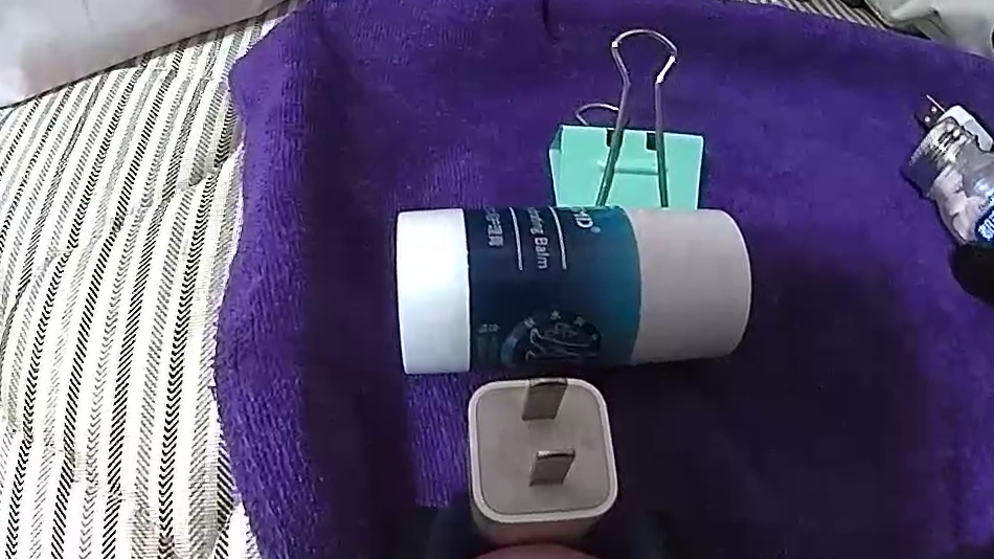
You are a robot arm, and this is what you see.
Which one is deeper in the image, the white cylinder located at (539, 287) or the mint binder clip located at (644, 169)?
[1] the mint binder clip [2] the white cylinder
1
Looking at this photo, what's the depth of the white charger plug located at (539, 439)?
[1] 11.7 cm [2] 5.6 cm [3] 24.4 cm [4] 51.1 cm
1
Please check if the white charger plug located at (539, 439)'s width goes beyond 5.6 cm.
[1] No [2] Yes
1
